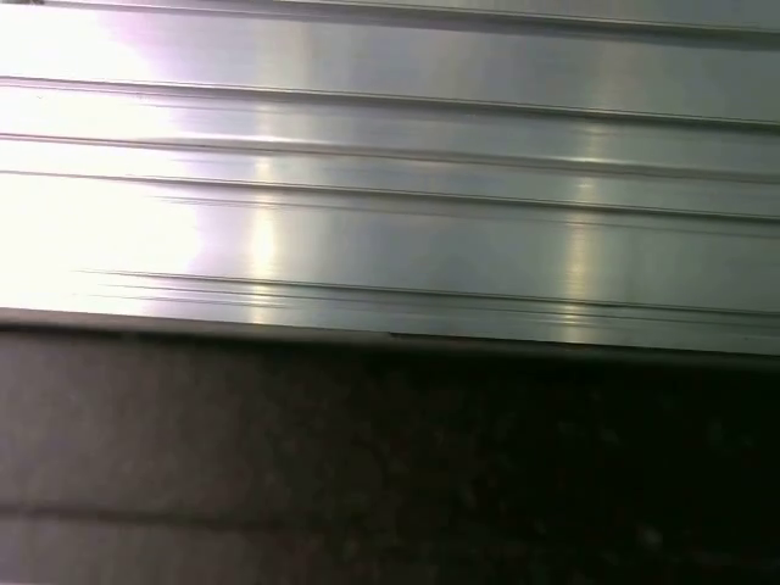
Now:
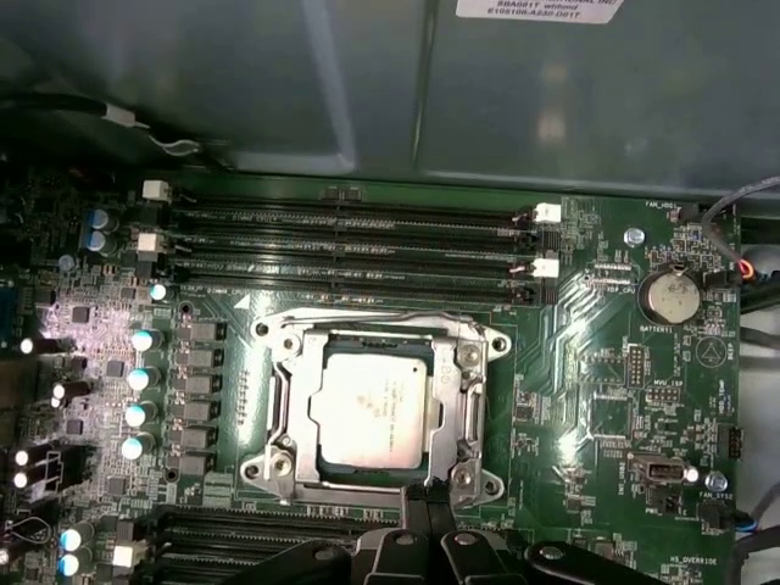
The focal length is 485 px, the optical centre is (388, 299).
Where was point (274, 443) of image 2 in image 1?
out of view
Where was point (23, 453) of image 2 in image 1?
out of view
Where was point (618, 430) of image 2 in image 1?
out of view
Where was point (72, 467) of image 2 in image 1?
out of view
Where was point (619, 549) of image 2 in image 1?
out of view
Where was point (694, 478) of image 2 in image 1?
out of view
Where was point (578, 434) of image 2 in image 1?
out of view
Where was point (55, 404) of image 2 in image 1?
out of view
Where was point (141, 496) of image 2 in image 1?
out of view
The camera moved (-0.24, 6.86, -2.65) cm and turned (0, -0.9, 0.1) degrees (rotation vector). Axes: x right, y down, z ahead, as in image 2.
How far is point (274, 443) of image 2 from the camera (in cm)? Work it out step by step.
Same point in image 1: out of view, so can't triangulate
Estimated depth ≈ 18.7 cm
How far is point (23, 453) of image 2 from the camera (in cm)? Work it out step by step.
Same point in image 1: out of view, so can't triangulate
Estimated depth ≈ 17.9 cm
